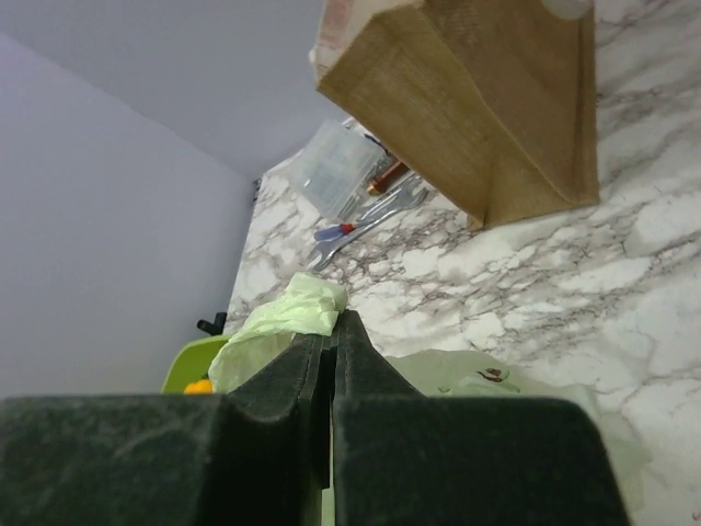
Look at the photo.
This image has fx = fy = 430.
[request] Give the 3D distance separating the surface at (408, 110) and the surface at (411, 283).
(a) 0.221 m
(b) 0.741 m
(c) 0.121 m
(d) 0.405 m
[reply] a
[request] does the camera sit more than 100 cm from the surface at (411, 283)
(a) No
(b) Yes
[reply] a
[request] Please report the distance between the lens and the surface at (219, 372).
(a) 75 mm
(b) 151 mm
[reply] b
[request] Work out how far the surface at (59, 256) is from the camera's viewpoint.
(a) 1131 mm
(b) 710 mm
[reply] b
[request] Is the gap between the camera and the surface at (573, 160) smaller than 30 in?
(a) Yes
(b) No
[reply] a
